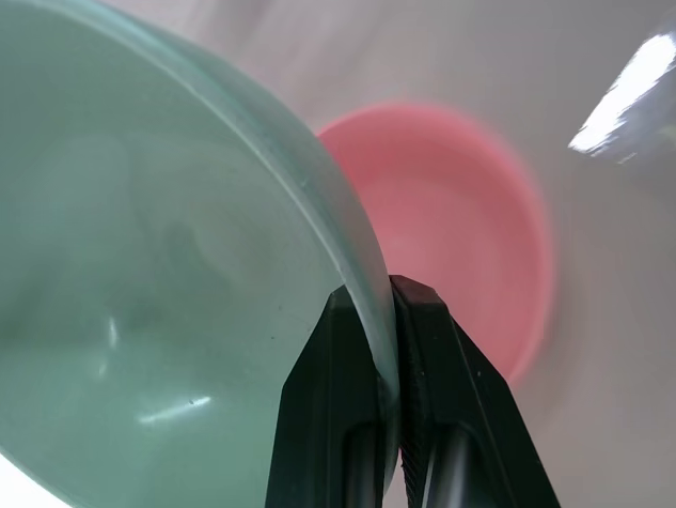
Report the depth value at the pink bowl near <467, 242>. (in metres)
0.188 metres or so.
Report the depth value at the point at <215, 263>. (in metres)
0.132 metres or so.
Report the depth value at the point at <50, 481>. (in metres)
0.143 metres or so.
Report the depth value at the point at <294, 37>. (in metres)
0.253 metres or so.
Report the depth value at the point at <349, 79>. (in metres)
0.230 metres or so.
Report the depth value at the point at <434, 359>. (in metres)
0.064 metres or so.
